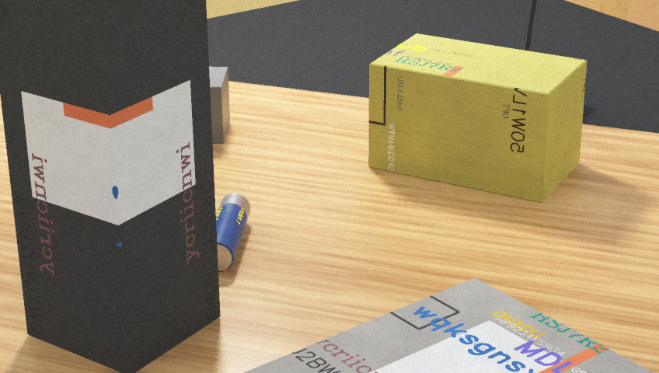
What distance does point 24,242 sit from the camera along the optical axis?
0.657 metres

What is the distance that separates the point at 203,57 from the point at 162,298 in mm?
118

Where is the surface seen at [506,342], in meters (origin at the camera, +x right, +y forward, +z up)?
(0.083, 0.634, -0.073)

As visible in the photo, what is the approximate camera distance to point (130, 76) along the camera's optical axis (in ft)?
1.956

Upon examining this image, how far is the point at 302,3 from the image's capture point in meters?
1.213

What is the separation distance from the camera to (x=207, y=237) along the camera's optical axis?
0.672m

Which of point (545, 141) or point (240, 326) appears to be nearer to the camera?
point (240, 326)

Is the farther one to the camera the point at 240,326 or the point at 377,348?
the point at 240,326

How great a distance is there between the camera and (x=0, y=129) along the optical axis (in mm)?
939

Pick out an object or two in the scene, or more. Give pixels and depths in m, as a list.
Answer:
- battery (230, 228): 0.755 m

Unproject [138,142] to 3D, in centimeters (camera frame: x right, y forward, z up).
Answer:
(-8.7, 61.1, 2.0)

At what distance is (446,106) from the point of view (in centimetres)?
82.9

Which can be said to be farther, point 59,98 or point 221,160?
point 221,160

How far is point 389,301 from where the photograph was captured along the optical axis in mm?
712

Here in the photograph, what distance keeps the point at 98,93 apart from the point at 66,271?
102 millimetres

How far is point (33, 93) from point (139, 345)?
13.0cm

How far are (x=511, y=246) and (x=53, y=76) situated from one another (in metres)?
0.294

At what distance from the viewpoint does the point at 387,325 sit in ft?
2.129
